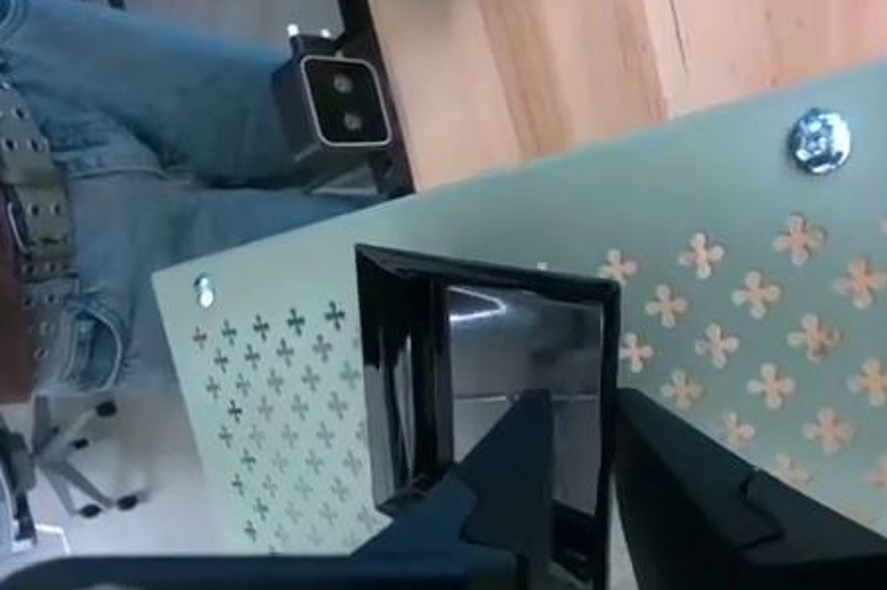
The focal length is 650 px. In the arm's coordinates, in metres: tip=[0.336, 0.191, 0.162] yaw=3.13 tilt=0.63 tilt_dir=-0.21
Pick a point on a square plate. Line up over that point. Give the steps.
Square plate: pixel (500, 387)
Where the gripper would land: (642, 393)
Error right in the image ≈ -0.024 m
Error up in the image ≈ 0.001 m
Image right, in the arm's axes = (cos(yaw), sin(yaw)) = (cos(3.13), sin(3.13)) = (-1.000, 0.012)
Image up, in the arm's axes = (-sin(yaw), cos(yaw)) = (-0.012, -1.000)
Move = error right × image right + error up × image up = -0.024 × (-1.000, 0.012) + 0.001 × (-0.012, -1.000) = (0.024, -0.001) m
Target = tip + move = (0.336, 0.191) + (0.024, -0.001) = (0.360, 0.190) m
Length of the move = √(0.024² + (-0.001)²) = 0.024 m
Lined up to begin with (within 0.02 m)? 0.024 ≥ 0.02, so no
